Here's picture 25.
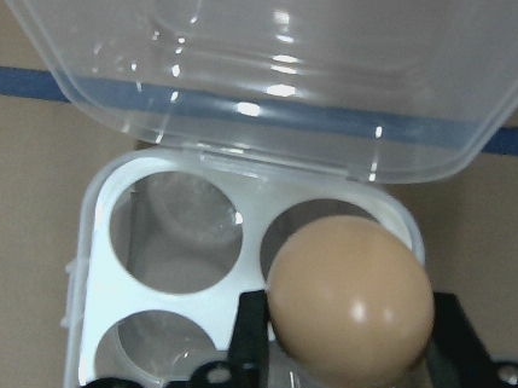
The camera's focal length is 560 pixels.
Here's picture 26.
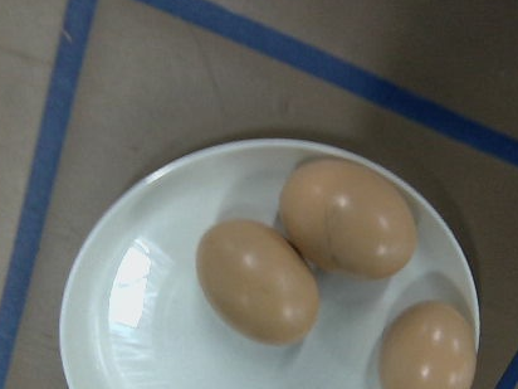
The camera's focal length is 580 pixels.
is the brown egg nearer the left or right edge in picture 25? right
